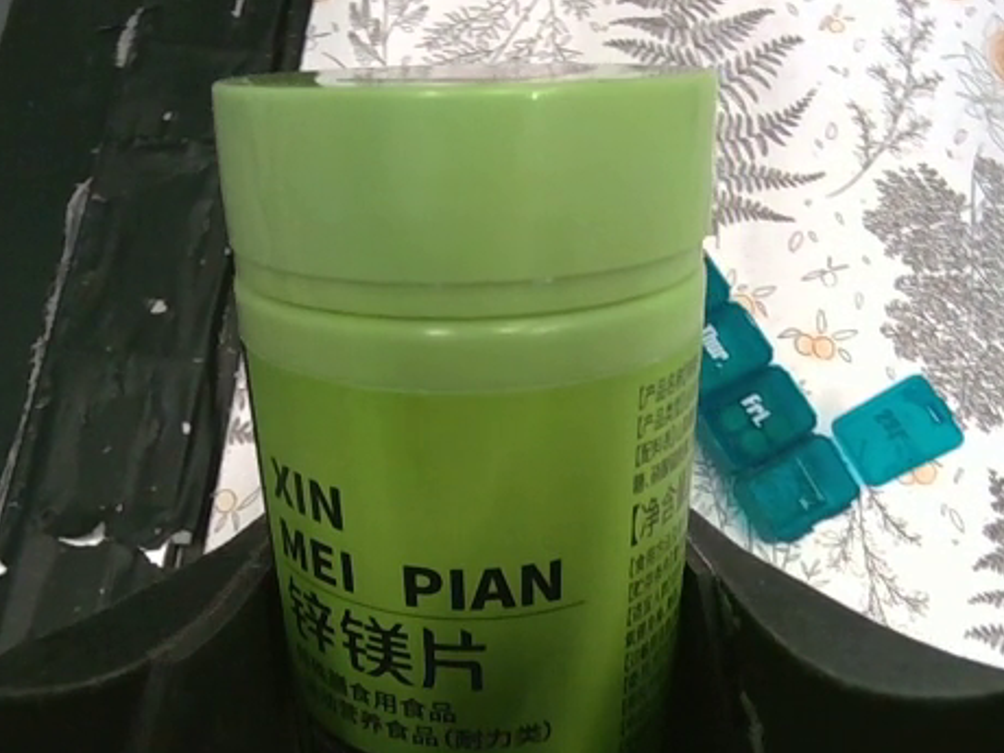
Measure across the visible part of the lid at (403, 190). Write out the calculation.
Physical size ≈ 4.4 cm
Opposite edges: (223, 190), (712, 190)
Apparent size = 712 − 223 = 489 px
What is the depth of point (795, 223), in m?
0.36
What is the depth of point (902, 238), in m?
0.36
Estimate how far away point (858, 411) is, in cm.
30.4
